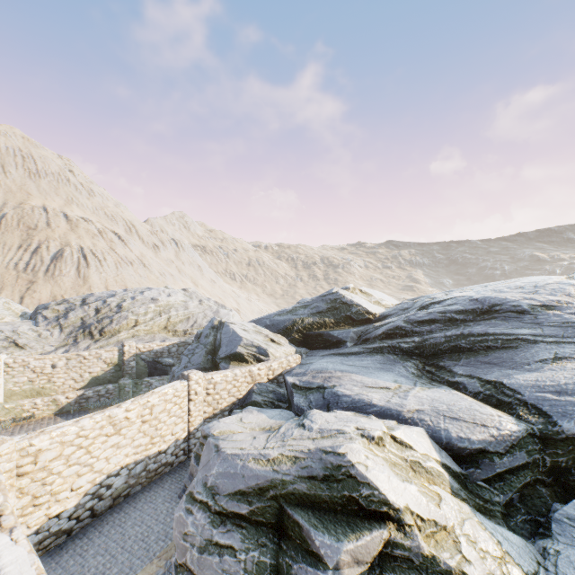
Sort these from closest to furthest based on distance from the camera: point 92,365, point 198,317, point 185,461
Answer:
point 185,461
point 92,365
point 198,317

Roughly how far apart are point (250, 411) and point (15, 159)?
297 ft

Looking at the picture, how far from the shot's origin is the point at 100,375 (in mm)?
17125

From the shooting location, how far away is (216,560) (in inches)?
207

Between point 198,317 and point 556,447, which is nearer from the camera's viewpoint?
point 556,447

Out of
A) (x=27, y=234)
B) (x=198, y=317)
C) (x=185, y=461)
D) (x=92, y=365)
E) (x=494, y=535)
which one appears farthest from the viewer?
(x=27, y=234)

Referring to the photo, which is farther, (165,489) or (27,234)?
(27,234)

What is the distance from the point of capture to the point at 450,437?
7.07 meters

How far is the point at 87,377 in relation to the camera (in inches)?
659

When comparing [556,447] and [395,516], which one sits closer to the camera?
[395,516]

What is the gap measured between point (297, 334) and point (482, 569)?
46.6 ft

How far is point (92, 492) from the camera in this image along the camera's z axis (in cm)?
820

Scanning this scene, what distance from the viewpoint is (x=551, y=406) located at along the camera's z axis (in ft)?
24.0

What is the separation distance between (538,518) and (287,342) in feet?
42.5

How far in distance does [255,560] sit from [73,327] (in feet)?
77.9

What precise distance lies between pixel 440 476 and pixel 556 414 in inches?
135

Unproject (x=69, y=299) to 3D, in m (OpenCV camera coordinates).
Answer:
(-20.64, 1.15, 27.23)

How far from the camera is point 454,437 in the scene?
703 centimetres

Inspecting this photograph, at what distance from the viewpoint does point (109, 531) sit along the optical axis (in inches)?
310

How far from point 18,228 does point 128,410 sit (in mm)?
61865

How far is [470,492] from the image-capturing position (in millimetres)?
6766

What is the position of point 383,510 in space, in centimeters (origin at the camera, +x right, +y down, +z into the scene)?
(174, 405, 522)

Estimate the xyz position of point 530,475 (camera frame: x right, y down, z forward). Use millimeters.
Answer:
(5990, 4639, 7086)
